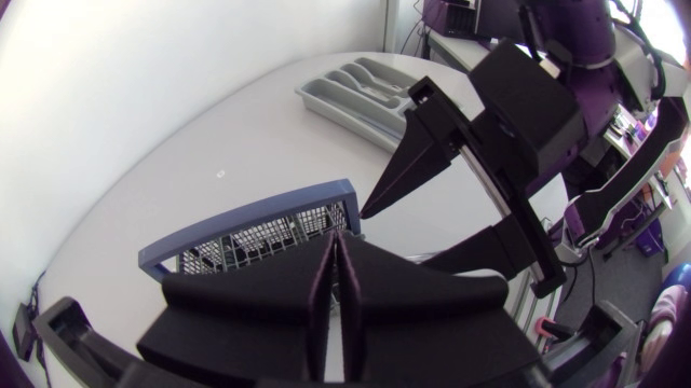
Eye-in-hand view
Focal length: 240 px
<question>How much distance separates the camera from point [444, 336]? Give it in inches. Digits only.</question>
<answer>1.4</answer>
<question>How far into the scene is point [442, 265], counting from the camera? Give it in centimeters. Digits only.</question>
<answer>12.1</answer>
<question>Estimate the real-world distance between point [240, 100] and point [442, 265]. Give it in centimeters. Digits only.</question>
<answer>70.1</answer>
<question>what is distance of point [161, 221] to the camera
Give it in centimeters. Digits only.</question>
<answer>41.0</answer>
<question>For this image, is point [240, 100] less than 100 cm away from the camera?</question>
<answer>yes</answer>
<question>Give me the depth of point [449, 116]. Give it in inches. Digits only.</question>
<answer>5.0</answer>
